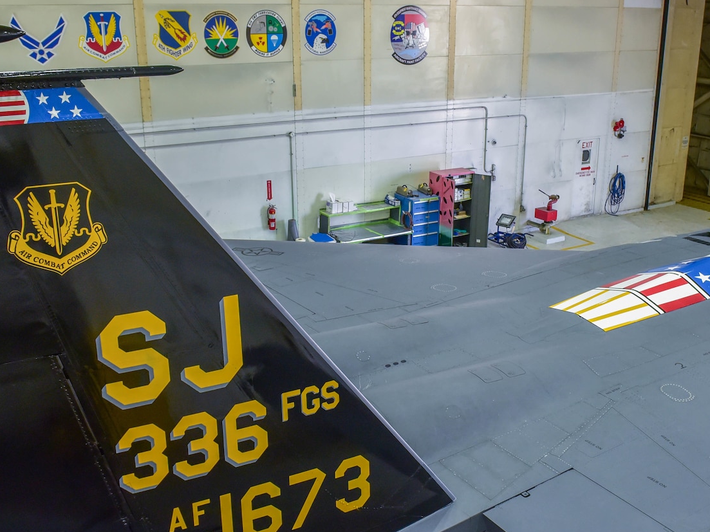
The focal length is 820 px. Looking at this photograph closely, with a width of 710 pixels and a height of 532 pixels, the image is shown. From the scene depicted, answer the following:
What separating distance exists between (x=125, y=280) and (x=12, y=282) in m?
0.43

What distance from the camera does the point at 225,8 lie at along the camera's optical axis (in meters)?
13.6

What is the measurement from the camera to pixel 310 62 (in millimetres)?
14632

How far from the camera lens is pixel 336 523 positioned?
15.5 ft

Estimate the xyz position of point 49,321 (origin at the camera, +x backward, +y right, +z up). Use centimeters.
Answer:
(-350, -123, -23)

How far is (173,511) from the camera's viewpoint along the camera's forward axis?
13.2ft

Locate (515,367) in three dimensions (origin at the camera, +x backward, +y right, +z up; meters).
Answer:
(-6.92, 1.38, -0.87)

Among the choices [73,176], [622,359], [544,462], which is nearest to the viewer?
[73,176]

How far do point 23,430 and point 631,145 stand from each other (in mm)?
18267

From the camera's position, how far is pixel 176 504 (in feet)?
13.2

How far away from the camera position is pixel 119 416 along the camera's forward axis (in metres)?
3.72

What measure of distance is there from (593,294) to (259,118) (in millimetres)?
7695

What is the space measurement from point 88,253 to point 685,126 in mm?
19838

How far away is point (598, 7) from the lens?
58.9ft

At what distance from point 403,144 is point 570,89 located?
180 inches

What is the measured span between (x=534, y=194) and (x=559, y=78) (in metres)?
2.57

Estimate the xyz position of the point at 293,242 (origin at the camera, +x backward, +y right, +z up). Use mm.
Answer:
(-11424, -820, 307)

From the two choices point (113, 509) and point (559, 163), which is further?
point (559, 163)

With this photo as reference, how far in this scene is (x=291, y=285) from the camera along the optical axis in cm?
965

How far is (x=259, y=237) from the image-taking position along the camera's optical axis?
14.8 m

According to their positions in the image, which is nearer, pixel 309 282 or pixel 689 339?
pixel 689 339

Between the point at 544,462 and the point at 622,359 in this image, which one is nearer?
the point at 544,462

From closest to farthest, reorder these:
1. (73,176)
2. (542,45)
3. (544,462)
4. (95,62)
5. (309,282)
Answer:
(73,176) → (544,462) → (309,282) → (95,62) → (542,45)
